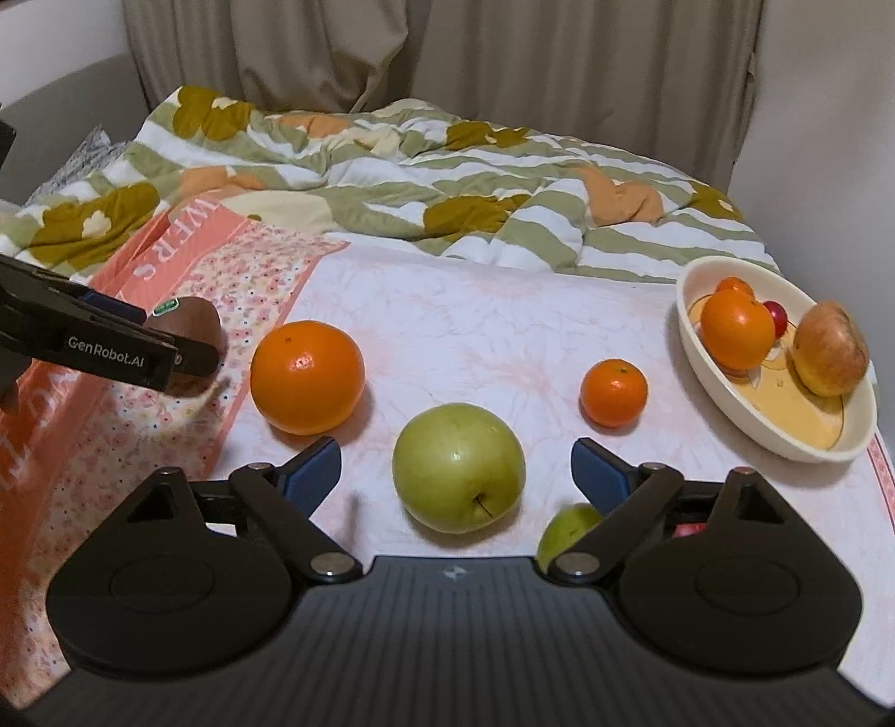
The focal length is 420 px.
Question: Swiping on a touchscreen showing this image from the big orange near (306, 376) straight over to the small mandarin near (614, 393), would the swipe go right or left?
Answer: right

Question: Horizontally speaking, is the small mandarin near (614, 393) between the big orange near (306, 376) and the left edge of the image?
Answer: no

